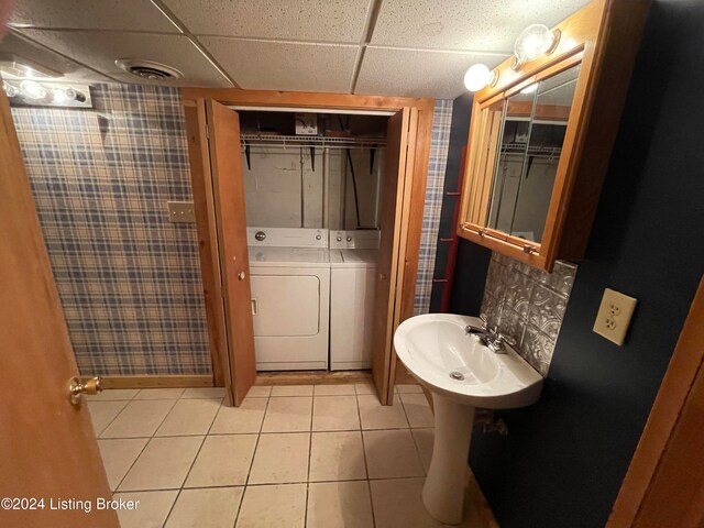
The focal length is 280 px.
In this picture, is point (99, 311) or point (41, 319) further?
point (99, 311)

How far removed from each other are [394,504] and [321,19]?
6.81ft

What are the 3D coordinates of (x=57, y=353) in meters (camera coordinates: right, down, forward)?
(-0.71, 0.22, 0.68)

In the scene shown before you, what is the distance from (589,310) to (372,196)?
1950 millimetres

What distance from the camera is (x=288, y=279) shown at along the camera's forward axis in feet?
6.99

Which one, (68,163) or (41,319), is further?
(68,163)

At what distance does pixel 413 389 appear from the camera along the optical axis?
2219 mm

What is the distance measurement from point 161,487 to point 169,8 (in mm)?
2081

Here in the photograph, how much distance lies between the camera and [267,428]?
1834 mm

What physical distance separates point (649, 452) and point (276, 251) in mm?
2247

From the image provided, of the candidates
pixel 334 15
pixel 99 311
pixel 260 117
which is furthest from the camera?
pixel 260 117

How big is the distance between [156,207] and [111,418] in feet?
4.73

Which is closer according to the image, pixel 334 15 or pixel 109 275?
pixel 334 15

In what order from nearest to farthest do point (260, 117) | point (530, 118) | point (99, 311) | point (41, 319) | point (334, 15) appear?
point (41, 319), point (334, 15), point (530, 118), point (99, 311), point (260, 117)

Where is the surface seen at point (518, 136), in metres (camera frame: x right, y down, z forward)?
(0.66, -0.50, 1.11)

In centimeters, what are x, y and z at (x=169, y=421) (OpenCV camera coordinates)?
(-121, 105, 187)

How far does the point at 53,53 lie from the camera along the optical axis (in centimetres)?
122

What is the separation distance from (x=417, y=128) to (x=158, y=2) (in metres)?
1.22

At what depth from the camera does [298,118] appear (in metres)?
2.18

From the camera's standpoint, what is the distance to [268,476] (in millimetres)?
1521

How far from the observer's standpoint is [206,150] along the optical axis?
1.52m

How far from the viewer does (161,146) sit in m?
1.71

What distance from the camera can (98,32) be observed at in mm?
1020
